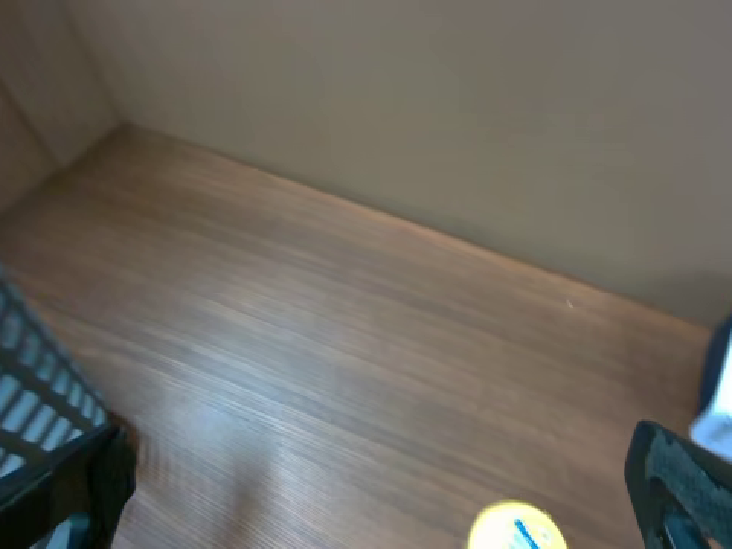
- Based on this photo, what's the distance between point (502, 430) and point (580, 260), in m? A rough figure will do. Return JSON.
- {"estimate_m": 0.20}
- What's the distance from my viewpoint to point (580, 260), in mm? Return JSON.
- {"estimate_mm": 507}
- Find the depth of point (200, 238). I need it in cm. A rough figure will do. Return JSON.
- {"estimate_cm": 58}
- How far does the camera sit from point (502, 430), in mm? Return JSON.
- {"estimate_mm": 423}
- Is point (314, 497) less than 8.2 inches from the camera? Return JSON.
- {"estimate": false}
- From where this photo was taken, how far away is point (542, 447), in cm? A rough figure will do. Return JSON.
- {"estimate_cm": 41}
